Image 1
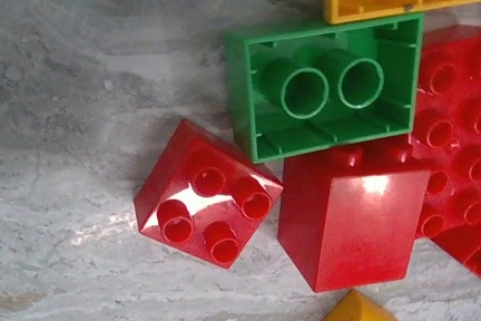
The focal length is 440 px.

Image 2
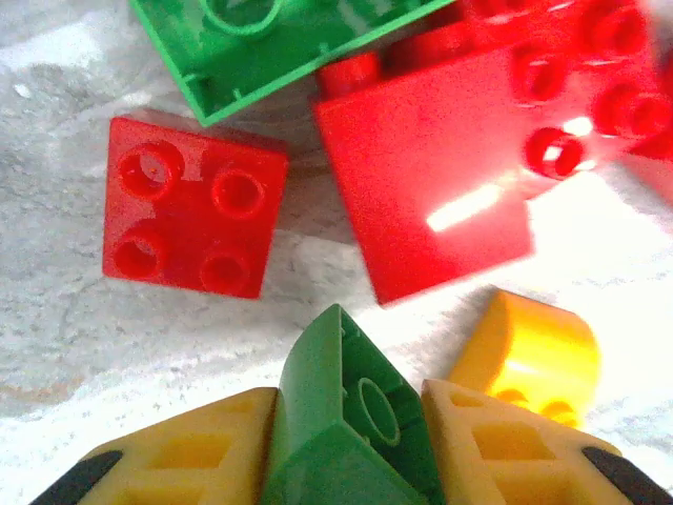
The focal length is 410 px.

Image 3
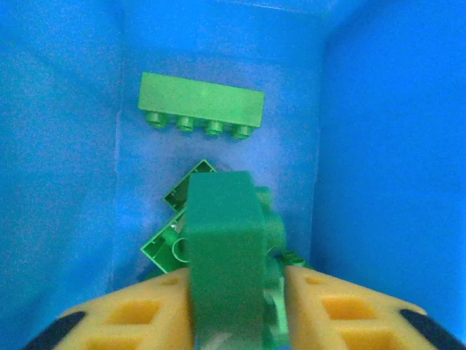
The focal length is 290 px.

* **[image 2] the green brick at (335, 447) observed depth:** 58 mm.
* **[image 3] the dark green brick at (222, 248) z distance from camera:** 65 mm.
